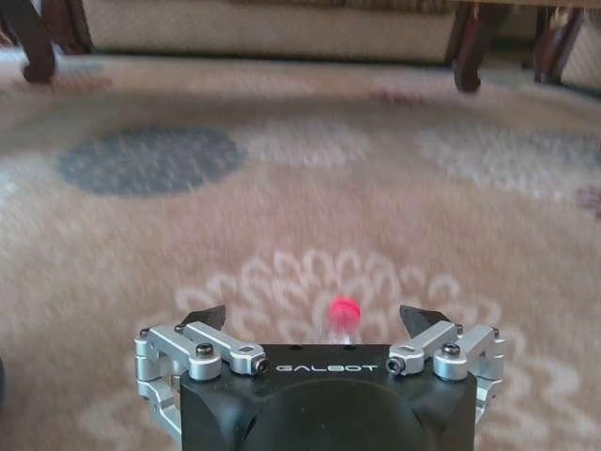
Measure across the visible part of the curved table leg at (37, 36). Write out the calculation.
True size ≈ 8.4 cm
Opposite edges: (20, 42), (47, 33)
Apparent size = √((47 - 20)² + (42 - 33)²) = 28 px
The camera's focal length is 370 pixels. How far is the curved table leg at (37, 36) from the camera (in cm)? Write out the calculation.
Distance = focal length · true size / apparent size = 370 · 8.4 / 28 = 111.0 cm
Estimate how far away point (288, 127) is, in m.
0.96
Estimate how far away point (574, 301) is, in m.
0.46
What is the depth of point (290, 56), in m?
1.73
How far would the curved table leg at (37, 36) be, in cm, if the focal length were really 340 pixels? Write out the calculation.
Distance = focal length · true size / apparent size = 340 · 8.4 / 28 = 102.0 cm
